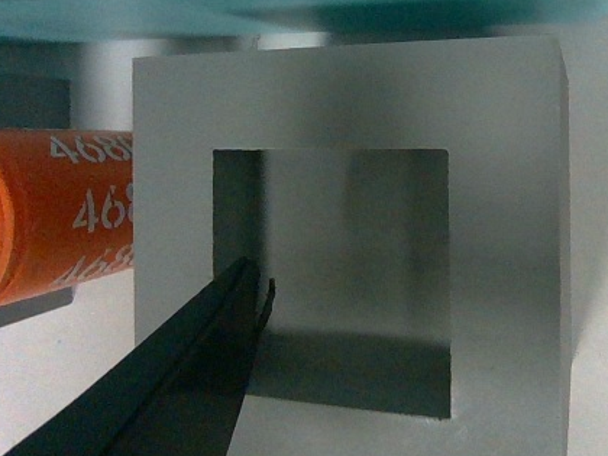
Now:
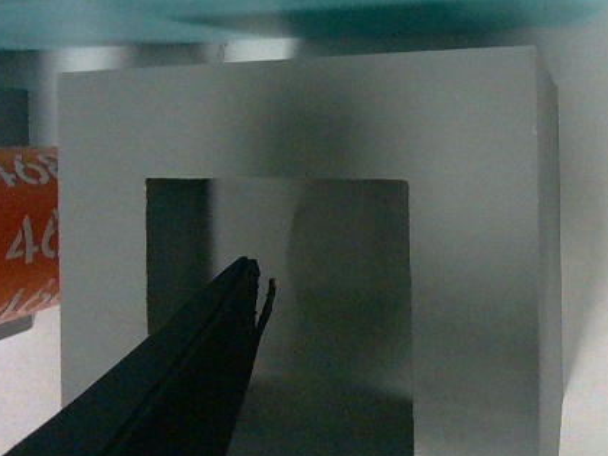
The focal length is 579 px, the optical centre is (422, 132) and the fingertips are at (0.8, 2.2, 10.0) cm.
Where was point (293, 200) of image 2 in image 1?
[342, 168]
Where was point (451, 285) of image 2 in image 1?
[485, 243]
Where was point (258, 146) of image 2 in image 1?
[313, 121]
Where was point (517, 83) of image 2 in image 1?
[542, 66]
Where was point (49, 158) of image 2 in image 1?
[103, 139]
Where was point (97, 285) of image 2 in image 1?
[169, 244]
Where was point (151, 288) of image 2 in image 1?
[216, 246]
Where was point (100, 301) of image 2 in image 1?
[170, 257]
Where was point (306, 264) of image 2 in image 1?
[352, 224]
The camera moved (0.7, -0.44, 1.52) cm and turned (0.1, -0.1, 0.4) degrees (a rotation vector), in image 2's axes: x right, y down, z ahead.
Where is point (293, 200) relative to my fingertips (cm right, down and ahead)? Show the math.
In image 1: (342, 168)
Lens distortion: small
With the camera's turn undone = (342, 168) rotated by (-0.1, 0.1, -0.4) degrees = (343, 170)
Shift in x = 343 - 293 = 50 px
Pixels from centre = 343 - 422 = -79 px
Depth = (focal length * move right - pixels from centre * move ahead) / shift = (579 * 0.7 - (-79) * 1.52) / 50 = (405.3 - (-120.08)) / 50 = 525.38 / 50 = 10.5 cm
Right of the camera = (x - centre x) * depth / focal length = (293 - 422) * 10.5 / 579 = -2.3 cm
Down from the camera = (y - centre y) * depth / focal length = (200 - 132) * 10.5 / 579 = 1.2 cm
Offset = (right, down, depth) - fingertips = (-2.3, 1.2, 10.5) - (0.8, 2.2, 10.0) = (-3.1, -1.0, 0.5) cm
Between the fingers? maybe
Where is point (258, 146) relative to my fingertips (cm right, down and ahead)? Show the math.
In image 1: (313, 121)
Lens distortion: small
With the camera's turn undone = (313, 121) rotated by (-0.1, 0.1, -0.4) degrees = (314, 123)
Shift in x = 314 - 258 = 56 px
Pixels from centre = 314 - 422 = -108 px
Depth = (focal length * move right - pixels from centre * move ahead) / shift = (579 * 0.7 - (-108) * 1.52) / 56 = (405.3 - (-164.16)) / 56 = 569.46 / 56 = 10.2 cm
Right of the camera = (x - centre x) * depth / focal length = (258 - 422) * 10.2 / 579 = -2.9 cm
Down from the camera = (y - centre y) * depth / focal length = (146 - 132) * 10.2 / 579 = 0.2 cm
Offset = (right, down, depth) - fingertips = (-2.9, 0.2, 10.2) - (0.8, 2.2, 10.0) = (-3.7, -2.0, 0.2) cm
Between the fingers? maybe
